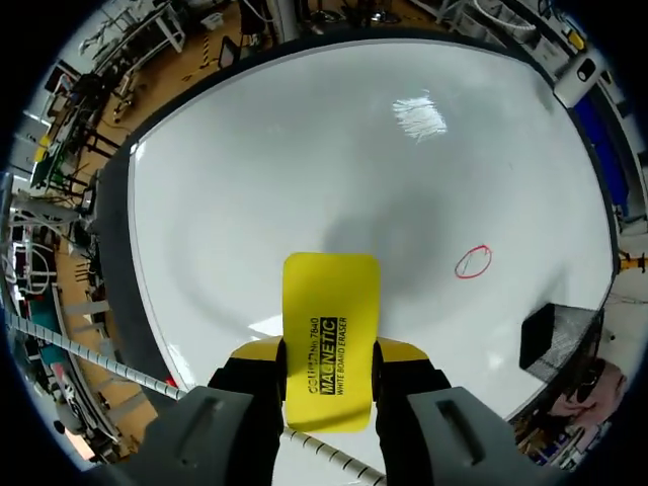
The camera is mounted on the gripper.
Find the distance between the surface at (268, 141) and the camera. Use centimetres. 18.3 cm
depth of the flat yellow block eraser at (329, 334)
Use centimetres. 9.1 cm
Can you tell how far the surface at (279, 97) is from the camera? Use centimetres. 18.6 cm
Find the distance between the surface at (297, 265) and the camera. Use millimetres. 97 mm
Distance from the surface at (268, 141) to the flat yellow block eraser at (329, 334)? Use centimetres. 17.9 cm
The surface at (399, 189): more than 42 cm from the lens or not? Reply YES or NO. NO
